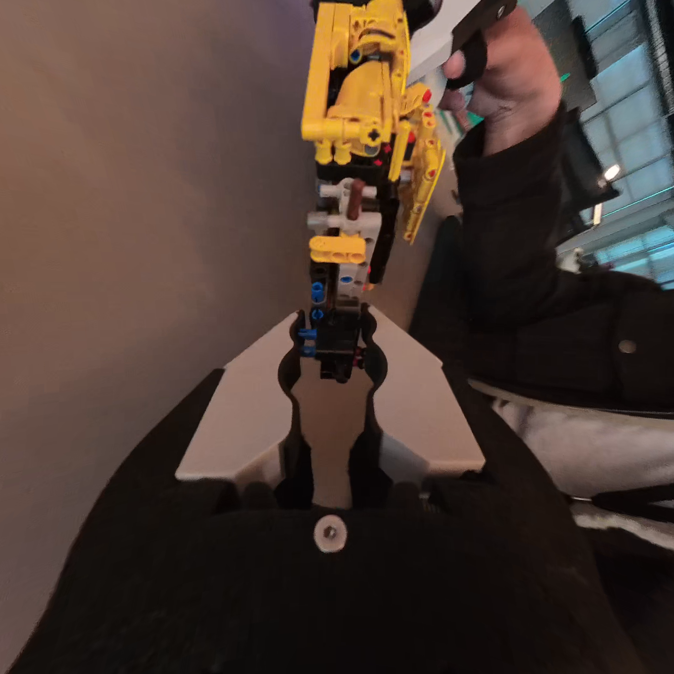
Prompt: Tell me which of the yellow toy car near (353, 119) and the brown table near (147, 218) is more distant from the lens. Reply in plain English.
Response: The brown table is further.

Prompt: How far does the camera sit from the black sleeve near (510, 237)? Round it. Reply in plain English.
Response: It's 32 centimetres away.

Prompt: What's the depth to point (545, 184)? Round it. Reply in plain English.
Response: 29 centimetres, roughly.

Prompt: Estimate how far from the lens point (160, 118) is. Round it. Reply in plain English.
Response: The camera is 17 centimetres from point (160, 118).

Prompt: What is the true 3D distance from the black sleeve near (510, 237) to the yellow toy car near (353, 119)? Round it. Reply in plain English.
Response: approx 30 centimetres

Prompt: What's the depth to point (421, 50)? Round it. Reply in plain English.
Response: Somewhere near 20 centimetres.

Prompt: Is point (476, 211) more remote from the camera than point (398, 422)? Return a boolean.
Response: true

Prompt: I want to know how far point (303, 342) is from the camera. Round it. Reply in plain English.
Response: Point (303, 342) sits about 13 centimetres away.

